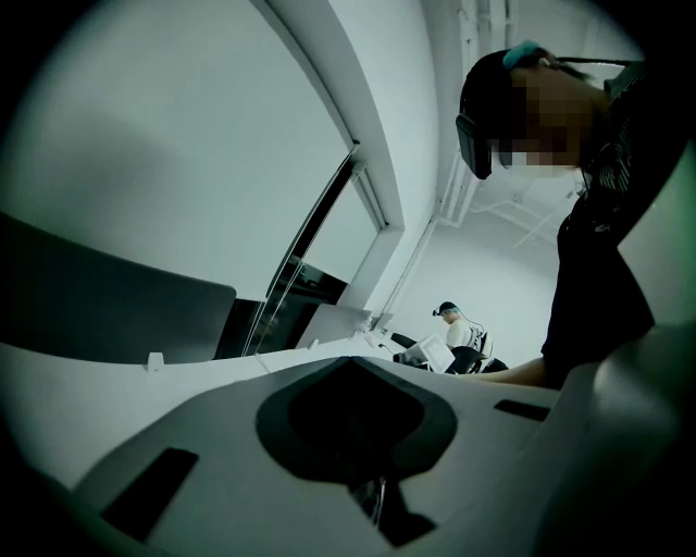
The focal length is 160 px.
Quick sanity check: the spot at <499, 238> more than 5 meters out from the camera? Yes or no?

no

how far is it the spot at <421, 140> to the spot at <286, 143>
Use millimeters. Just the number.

962

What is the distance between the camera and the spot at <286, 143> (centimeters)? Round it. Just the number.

43

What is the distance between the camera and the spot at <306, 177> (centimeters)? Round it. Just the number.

56

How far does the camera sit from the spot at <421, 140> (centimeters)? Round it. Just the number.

87

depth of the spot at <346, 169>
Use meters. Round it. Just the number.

0.81

